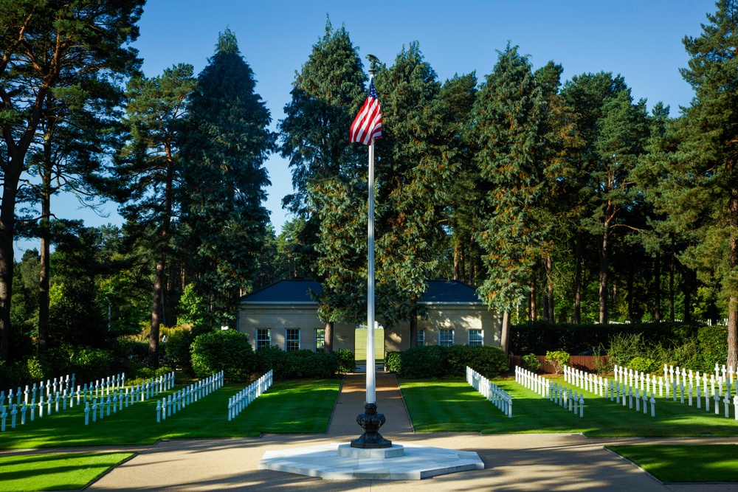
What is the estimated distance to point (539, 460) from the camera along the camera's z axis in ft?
50.4

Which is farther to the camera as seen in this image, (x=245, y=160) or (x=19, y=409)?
(x=245, y=160)

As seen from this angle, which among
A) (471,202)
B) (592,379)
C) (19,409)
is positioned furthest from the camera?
(471,202)

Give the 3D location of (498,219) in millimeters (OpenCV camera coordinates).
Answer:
(7374, -1513, 39250)

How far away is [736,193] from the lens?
35.9 m

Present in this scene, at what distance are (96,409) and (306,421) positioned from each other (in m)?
6.91

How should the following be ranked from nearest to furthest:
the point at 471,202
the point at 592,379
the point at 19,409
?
the point at 19,409, the point at 592,379, the point at 471,202

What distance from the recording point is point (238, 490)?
1290 centimetres

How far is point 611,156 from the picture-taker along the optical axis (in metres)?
49.9

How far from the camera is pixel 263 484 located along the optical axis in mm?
13398

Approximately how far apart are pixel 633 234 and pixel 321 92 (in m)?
25.3

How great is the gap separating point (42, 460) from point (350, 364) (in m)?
22.6

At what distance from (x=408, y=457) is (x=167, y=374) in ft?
71.1

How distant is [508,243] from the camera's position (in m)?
38.6

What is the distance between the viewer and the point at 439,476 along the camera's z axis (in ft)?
46.0

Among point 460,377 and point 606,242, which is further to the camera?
point 606,242

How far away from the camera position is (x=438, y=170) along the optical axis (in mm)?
39375

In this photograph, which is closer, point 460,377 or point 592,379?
point 592,379

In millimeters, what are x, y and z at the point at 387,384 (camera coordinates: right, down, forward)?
(867, 6654, 33062)

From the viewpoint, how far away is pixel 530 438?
18.6 meters

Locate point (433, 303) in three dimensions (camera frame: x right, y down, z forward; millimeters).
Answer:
(3870, 3450, 41312)

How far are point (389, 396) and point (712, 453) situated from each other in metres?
14.7

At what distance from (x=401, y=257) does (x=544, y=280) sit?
17430mm
